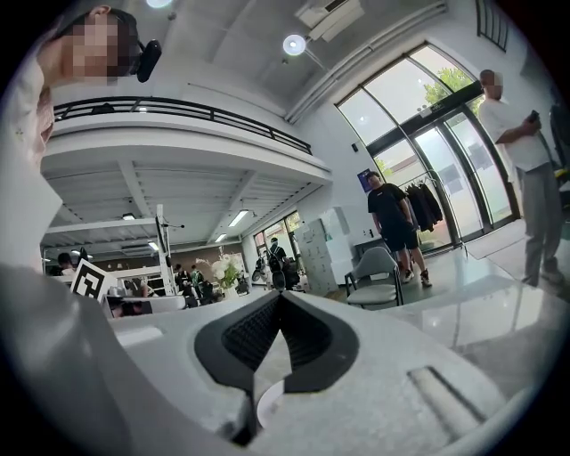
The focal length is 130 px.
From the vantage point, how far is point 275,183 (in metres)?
3.046

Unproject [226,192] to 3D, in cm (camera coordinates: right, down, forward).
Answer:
(-123.6, -74.5, 284.1)

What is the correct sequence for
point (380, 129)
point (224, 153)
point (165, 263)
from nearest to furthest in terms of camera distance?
1. point (165, 263)
2. point (224, 153)
3. point (380, 129)

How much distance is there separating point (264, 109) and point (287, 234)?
4.044 meters

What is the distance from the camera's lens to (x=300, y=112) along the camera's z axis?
3.208 meters

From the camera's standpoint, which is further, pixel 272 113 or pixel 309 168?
pixel 272 113

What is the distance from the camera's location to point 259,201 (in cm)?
378.0

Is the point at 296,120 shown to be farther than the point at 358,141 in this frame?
Yes

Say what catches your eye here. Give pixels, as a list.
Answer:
- plate [267,402]

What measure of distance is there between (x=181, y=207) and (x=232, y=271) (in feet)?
10.163

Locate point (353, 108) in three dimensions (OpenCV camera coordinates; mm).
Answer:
(1829, -3035, 2561)

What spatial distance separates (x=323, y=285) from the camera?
299.8 centimetres

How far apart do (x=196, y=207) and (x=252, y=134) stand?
225.0cm

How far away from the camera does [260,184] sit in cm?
292.9

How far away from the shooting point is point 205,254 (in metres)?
4.496

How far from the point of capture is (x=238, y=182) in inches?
102.07

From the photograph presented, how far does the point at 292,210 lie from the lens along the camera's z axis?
4.360 metres

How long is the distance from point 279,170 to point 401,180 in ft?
8.181
